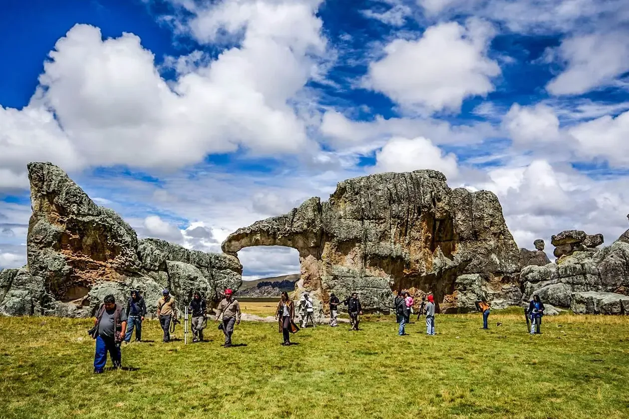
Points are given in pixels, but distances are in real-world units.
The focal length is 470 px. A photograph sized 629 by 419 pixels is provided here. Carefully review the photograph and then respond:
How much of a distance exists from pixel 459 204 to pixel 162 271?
107 feet

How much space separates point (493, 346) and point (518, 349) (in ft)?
3.25

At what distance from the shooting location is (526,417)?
32.2 feet

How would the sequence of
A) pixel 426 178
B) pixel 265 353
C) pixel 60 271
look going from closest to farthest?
pixel 265 353
pixel 60 271
pixel 426 178

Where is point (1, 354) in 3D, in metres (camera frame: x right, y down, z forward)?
(-10.49, 4.86, 15.74)

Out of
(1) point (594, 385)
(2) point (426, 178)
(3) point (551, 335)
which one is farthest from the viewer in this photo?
(2) point (426, 178)

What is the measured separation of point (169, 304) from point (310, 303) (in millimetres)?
10063

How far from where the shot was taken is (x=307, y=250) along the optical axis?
136ft

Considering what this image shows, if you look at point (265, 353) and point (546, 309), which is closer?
point (265, 353)

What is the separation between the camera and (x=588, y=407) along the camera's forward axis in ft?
34.6

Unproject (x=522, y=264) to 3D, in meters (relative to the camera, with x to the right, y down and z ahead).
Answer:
(30.17, 7.95, 68.06)

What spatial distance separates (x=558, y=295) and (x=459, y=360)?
94.0ft

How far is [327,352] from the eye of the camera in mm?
17984

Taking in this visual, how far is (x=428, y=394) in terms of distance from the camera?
1169 cm

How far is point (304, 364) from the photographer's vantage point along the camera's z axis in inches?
612

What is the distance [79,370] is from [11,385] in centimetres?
202

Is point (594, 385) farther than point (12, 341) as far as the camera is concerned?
No

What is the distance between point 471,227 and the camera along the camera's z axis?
50.6 meters

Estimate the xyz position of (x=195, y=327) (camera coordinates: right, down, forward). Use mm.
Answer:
(-5203, 5149, 20547)

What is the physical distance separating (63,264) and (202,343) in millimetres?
14846

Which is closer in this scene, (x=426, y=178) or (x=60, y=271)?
(x=60, y=271)

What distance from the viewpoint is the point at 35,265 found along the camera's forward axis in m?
29.2

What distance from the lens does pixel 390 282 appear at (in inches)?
1604
